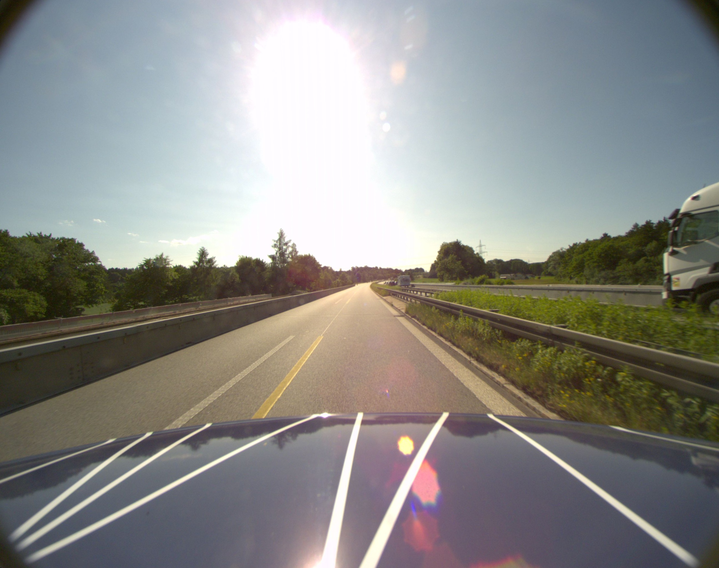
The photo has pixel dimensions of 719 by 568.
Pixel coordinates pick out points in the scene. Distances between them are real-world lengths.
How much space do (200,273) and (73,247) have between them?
125ft

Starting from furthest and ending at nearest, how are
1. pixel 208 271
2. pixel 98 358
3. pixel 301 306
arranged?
pixel 208 271 → pixel 301 306 → pixel 98 358

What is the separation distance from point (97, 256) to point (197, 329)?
87.9 metres

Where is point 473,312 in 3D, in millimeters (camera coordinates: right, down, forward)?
(3061, 704, 6883)

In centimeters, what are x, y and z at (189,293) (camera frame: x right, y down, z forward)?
(-2966, 110, 4376)

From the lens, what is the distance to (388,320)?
11.0 metres

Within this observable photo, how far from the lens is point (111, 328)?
10120 mm

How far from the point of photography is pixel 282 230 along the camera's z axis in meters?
43.8

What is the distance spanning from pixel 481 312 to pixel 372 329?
384 cm

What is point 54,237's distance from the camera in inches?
2456

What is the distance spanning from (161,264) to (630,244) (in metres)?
122

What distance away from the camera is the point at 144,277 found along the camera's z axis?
118ft

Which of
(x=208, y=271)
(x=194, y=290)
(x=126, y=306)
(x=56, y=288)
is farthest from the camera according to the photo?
(x=56, y=288)

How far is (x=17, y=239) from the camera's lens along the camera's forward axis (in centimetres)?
4784

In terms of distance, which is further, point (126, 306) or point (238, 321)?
point (126, 306)

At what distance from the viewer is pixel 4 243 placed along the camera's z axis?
152 feet

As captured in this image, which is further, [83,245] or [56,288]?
[83,245]

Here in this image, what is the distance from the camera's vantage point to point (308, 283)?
178ft

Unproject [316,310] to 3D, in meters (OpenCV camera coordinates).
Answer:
(-2.74, 1.46, 15.52)

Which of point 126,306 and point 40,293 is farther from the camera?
point 40,293

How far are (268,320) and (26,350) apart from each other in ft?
22.8

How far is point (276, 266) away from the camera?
39.5 metres

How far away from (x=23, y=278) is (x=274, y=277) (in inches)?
2036
